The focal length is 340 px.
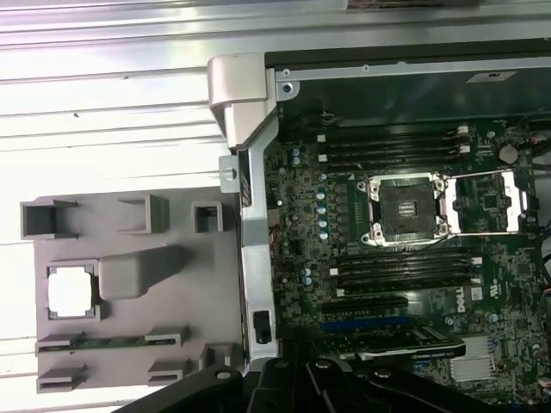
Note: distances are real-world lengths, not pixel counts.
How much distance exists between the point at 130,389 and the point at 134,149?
0.260 meters

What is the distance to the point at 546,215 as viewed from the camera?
1.244ft

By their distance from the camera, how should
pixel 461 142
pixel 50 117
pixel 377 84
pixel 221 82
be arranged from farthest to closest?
pixel 50 117, pixel 461 142, pixel 377 84, pixel 221 82

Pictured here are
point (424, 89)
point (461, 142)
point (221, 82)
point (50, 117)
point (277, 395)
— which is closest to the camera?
point (277, 395)

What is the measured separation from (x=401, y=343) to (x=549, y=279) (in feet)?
0.633

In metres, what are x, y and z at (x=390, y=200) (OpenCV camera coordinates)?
(0.123, -0.011, 0.360)

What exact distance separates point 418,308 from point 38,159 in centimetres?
44.4

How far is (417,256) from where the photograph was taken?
35.9 cm

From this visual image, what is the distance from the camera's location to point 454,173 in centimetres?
36.5

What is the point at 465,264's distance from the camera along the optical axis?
0.356 meters

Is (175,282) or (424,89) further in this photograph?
(175,282)

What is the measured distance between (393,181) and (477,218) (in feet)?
0.327

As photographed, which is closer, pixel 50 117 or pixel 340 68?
pixel 340 68

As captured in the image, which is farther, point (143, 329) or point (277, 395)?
point (143, 329)

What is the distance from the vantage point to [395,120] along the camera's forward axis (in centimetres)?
35.1

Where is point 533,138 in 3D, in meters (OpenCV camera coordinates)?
(0.271, -0.076, 0.352)

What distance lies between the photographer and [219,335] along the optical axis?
0.365 meters

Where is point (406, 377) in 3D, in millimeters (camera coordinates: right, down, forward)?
(42, 52, 106)

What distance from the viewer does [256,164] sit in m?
0.224

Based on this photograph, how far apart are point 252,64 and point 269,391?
0.183m

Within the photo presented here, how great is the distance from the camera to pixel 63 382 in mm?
338

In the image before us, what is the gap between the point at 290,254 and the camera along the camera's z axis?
35.7cm

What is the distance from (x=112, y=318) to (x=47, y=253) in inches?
3.90
